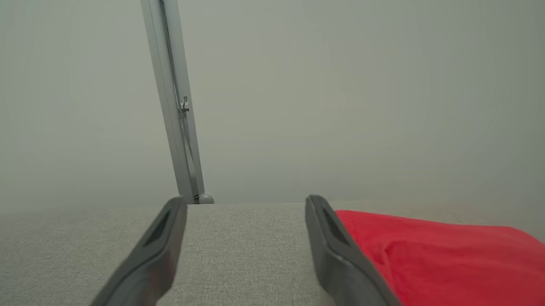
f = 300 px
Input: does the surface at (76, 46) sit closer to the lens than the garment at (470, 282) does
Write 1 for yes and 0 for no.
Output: 0
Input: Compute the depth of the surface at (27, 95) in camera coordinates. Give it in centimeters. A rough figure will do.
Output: 71
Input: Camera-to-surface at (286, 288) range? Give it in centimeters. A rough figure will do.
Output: 30
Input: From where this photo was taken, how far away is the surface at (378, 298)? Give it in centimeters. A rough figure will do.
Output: 7
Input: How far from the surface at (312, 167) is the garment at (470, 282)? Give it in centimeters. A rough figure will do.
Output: 53
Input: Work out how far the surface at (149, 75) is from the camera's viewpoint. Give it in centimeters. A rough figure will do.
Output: 70
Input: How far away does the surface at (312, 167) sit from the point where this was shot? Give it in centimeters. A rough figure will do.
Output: 77
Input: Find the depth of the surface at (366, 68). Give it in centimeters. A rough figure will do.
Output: 69
